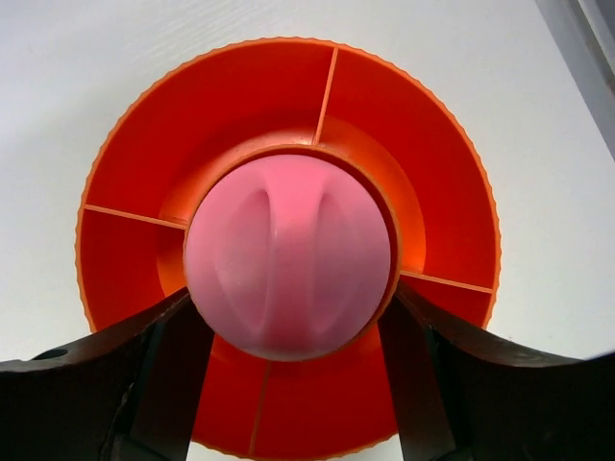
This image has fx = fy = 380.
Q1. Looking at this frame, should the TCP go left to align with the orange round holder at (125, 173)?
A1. Yes

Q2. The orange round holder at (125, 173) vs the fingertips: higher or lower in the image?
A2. Higher

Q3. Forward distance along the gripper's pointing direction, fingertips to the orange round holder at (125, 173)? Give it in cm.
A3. 2.8

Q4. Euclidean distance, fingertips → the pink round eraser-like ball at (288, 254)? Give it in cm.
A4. 6.5

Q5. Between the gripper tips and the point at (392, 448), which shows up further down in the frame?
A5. The point at (392, 448)

